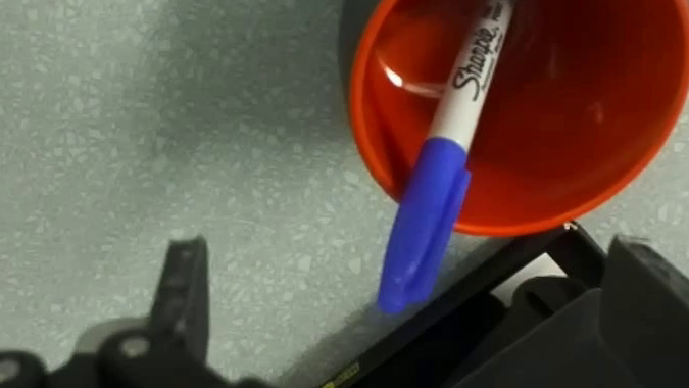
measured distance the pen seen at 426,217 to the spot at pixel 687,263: 7.5 inches.
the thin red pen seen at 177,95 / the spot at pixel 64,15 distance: Not in this picture.
